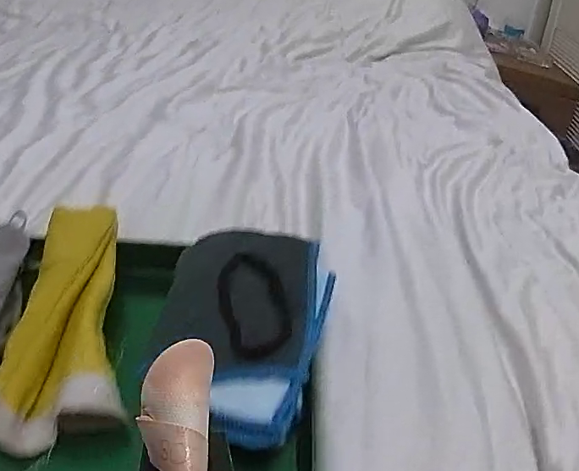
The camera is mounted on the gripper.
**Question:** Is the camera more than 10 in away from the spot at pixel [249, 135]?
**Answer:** Yes.

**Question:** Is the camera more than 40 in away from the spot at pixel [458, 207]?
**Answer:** No.

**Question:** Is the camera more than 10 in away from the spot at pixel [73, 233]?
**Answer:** Yes.

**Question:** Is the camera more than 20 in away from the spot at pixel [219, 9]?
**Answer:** Yes.

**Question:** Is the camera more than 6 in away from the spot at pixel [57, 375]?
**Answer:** Yes.

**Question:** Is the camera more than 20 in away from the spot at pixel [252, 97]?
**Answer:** Yes.

